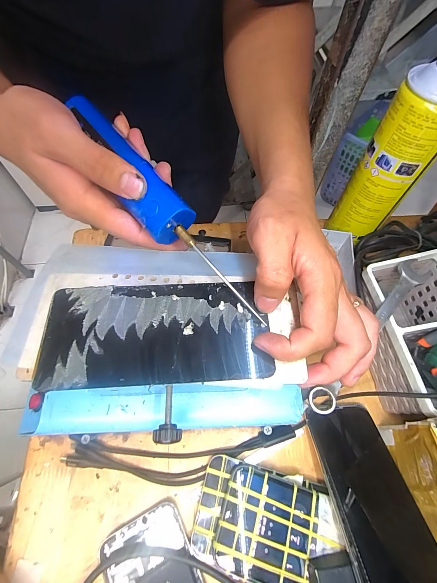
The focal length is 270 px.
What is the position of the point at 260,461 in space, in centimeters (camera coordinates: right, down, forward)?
(4.1, 16.8, 26.7)

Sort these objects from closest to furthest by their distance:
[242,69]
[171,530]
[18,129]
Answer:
1. [18,129]
2. [171,530]
3. [242,69]

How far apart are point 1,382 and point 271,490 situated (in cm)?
103.6

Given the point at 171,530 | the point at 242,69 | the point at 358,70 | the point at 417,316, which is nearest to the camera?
the point at 358,70

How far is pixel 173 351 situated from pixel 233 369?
0.042 m

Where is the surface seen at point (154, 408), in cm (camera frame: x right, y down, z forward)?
(-5.1, 9.3, 21.6)

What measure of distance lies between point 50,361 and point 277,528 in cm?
22.7

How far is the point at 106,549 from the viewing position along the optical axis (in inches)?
9.12

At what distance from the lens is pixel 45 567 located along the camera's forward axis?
0.750 feet

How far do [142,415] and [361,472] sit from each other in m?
0.236

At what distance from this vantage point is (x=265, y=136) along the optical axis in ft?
0.802

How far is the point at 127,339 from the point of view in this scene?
185 millimetres

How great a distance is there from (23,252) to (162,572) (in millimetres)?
1252

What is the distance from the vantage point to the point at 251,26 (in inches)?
10.15

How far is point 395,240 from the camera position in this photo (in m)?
0.364

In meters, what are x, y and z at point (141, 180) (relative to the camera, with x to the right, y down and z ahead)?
(-0.054, -0.078, 0.189)

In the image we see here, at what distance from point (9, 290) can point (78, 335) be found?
3.671 feet

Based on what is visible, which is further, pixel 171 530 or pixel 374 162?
pixel 374 162

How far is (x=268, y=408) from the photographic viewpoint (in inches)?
8.66

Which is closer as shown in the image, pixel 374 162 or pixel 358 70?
pixel 358 70

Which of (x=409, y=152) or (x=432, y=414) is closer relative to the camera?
(x=432, y=414)

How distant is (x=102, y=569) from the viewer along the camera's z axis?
0.733 feet

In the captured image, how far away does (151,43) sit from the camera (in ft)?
1.120
